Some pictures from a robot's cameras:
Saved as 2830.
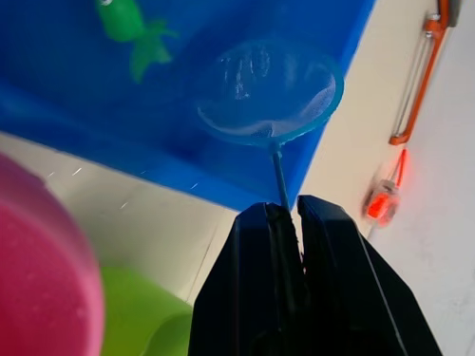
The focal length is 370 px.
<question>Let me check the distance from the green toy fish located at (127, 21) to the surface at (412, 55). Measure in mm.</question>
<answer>Around 470 millimeters.</answer>
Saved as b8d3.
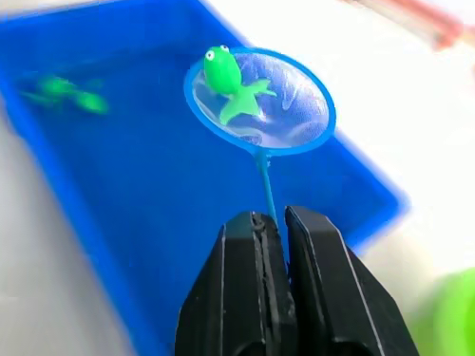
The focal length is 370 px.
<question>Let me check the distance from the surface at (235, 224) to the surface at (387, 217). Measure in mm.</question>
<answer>182 millimeters or so.</answer>
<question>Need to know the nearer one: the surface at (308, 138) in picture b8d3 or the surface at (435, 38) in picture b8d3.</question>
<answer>Closer: the surface at (308, 138) in picture b8d3</answer>
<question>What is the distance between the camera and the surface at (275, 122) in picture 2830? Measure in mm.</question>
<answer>The depth is 177 millimeters.</answer>
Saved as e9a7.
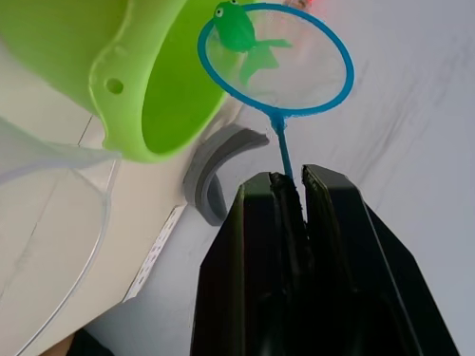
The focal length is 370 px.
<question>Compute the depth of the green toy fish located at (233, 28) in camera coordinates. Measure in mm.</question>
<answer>Somewhere near 165 millimeters.</answer>
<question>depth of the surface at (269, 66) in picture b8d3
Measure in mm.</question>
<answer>Approximately 192 millimeters.</answer>
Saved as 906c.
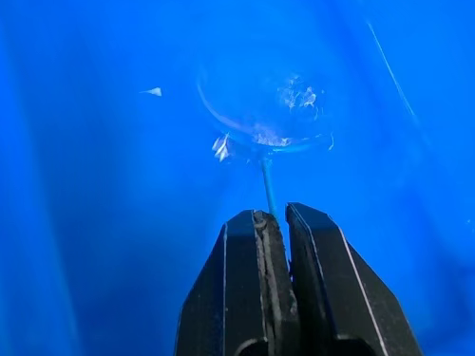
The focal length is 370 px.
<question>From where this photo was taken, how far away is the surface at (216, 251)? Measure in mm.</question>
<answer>Maybe 71 millimeters.</answer>
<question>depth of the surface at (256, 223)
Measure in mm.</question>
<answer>About 82 millimeters.</answer>
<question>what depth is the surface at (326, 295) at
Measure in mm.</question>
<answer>60 millimeters.</answer>
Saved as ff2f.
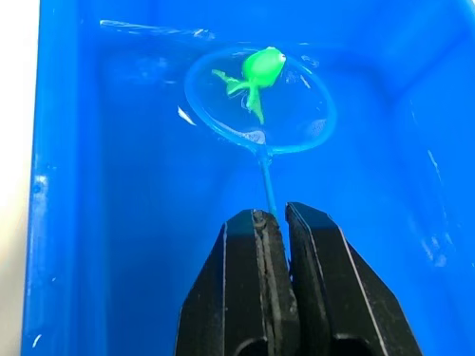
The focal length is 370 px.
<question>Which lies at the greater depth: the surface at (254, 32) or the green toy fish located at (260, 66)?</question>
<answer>The surface at (254, 32).</answer>
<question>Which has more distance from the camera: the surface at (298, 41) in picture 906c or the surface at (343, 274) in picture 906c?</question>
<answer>Probably the surface at (298, 41) in picture 906c.</answer>
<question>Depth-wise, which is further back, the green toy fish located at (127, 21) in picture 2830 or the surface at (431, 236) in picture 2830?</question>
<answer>I think the surface at (431, 236) in picture 2830.</answer>
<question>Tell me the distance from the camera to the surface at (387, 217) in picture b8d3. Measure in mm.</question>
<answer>Approximately 232 millimeters.</answer>
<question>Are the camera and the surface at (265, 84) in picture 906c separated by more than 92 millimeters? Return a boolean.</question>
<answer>True</answer>
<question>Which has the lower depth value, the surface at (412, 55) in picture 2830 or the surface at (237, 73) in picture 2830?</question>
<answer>The surface at (237, 73) in picture 2830 is closest.</answer>
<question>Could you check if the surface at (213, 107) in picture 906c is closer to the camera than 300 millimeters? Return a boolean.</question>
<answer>True</answer>
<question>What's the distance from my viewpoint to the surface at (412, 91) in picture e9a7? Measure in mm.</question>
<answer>Close to 640 millimeters.</answer>
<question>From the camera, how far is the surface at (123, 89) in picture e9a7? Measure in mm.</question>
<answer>About 160 millimeters.</answer>
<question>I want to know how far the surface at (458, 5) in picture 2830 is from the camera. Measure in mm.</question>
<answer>The depth is 530 millimeters.</answer>
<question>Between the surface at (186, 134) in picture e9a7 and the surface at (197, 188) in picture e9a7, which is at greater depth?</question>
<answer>The surface at (197, 188) in picture e9a7 sits farther back.</answer>
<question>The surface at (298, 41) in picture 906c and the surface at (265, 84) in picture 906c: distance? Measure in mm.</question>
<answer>My estimate is 27 millimeters.</answer>
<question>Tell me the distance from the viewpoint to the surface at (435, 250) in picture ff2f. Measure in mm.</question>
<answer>Maybe 193 millimeters.</answer>
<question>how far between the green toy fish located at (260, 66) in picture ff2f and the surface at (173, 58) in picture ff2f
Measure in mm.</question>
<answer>Roughly 50 millimeters.</answer>
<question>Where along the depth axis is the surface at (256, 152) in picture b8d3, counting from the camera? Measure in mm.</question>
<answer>173 millimeters from the camera.</answer>
